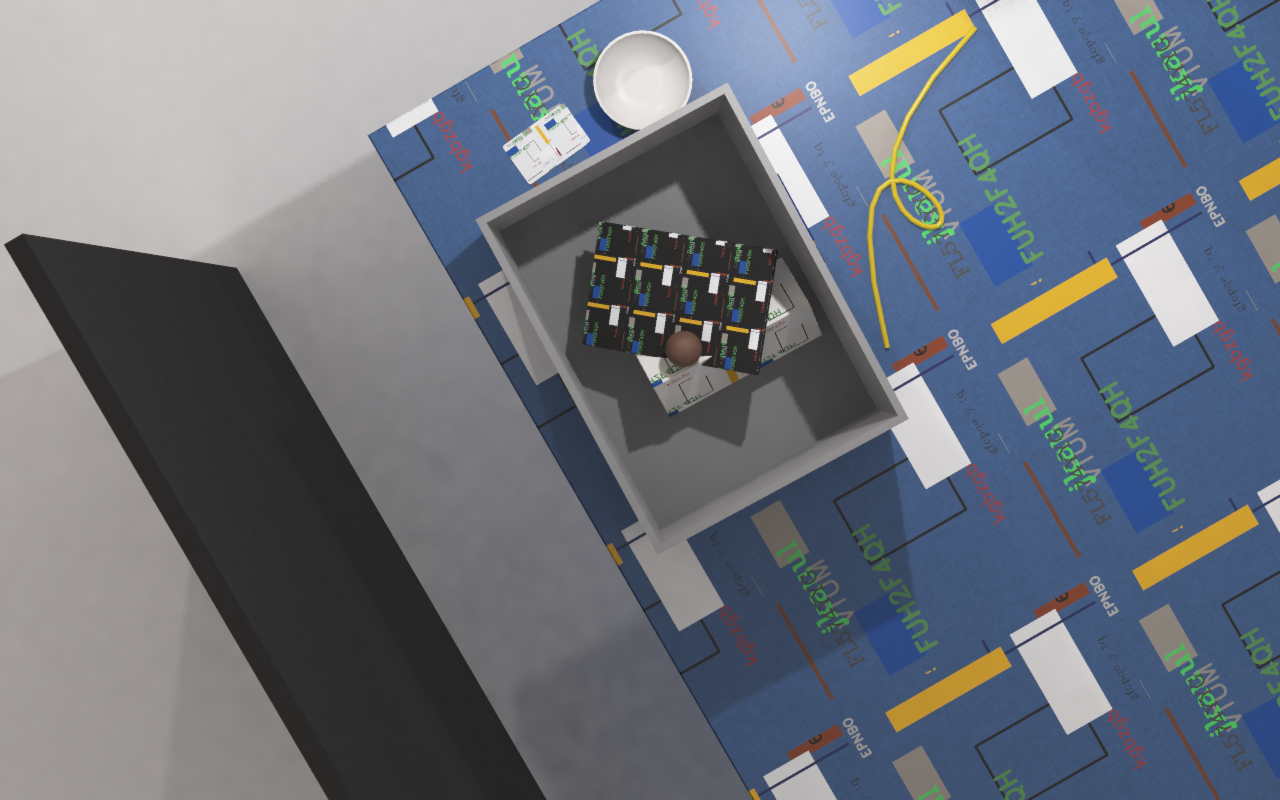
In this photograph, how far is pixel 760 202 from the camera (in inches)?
106.61

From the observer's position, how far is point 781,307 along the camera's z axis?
8.593 feet

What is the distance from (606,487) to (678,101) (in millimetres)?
446

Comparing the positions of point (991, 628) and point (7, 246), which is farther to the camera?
point (991, 628)

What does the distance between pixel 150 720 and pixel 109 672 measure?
88 millimetres

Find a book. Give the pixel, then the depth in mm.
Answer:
(679, 295), 2617 mm

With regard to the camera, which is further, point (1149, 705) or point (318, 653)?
point (1149, 705)

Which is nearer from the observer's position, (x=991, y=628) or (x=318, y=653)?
(x=318, y=653)

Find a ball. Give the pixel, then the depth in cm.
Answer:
[683,348], 258.1 cm

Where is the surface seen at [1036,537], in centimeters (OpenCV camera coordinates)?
(45.3, 15.7, 272.2)

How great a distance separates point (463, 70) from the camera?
10.874 feet

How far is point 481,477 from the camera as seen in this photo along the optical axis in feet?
10.928

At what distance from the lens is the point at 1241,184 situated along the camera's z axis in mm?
2710

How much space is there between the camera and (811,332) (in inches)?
104.76

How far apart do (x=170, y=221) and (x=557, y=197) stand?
0.856 metres

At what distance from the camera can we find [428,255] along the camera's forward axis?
130.78 inches

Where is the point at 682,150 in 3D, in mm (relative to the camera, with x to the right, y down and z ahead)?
(48, -284, 2706)

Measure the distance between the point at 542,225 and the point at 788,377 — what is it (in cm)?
32.9

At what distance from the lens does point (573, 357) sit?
2713mm
